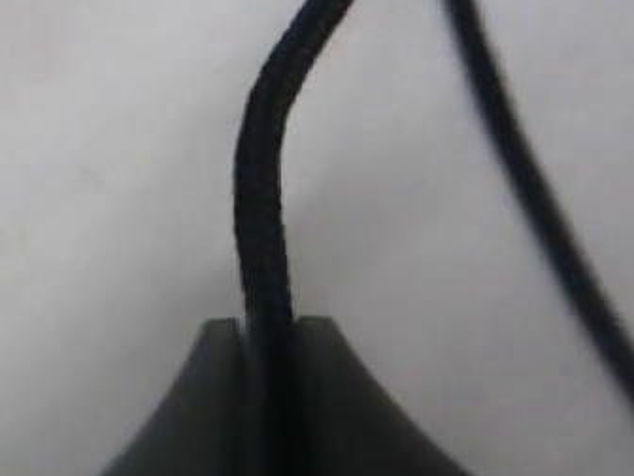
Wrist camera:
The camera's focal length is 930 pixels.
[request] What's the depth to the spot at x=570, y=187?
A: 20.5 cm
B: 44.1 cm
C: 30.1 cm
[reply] A: 20.5 cm
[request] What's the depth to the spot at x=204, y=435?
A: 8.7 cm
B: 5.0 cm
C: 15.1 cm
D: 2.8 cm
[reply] A: 8.7 cm
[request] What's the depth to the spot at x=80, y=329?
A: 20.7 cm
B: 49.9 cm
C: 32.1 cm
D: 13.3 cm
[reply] A: 20.7 cm
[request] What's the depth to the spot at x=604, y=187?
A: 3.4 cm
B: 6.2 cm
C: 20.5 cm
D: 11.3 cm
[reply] C: 20.5 cm
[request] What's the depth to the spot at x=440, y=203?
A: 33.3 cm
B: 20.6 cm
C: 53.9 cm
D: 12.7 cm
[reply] B: 20.6 cm
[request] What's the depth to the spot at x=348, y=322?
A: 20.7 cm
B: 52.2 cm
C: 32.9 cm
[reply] A: 20.7 cm
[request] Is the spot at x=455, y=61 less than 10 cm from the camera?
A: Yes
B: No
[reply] B: No
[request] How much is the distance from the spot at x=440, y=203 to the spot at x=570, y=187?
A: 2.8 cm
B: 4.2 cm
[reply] A: 2.8 cm
